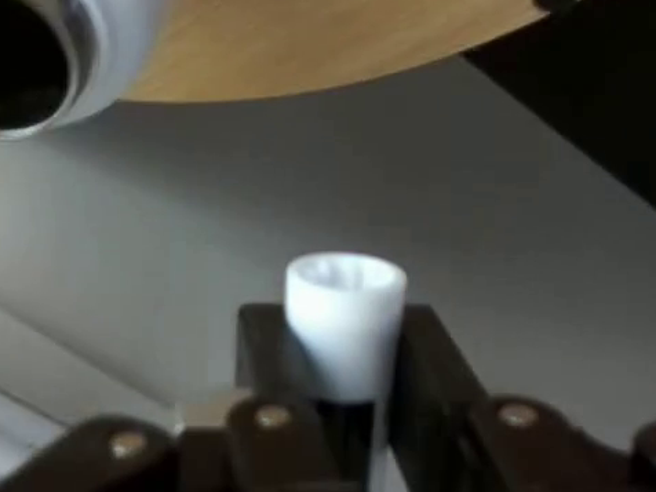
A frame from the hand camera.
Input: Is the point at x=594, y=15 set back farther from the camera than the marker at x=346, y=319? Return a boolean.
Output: true
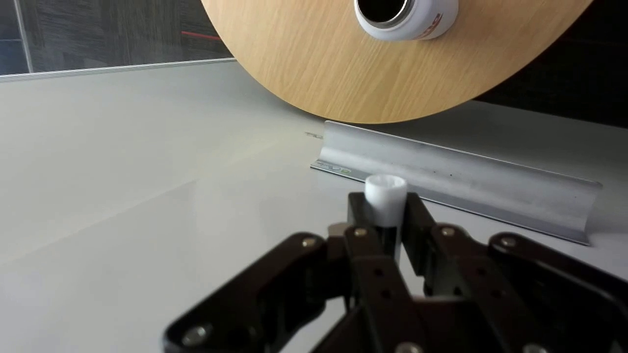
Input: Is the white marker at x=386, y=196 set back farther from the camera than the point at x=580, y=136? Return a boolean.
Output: false
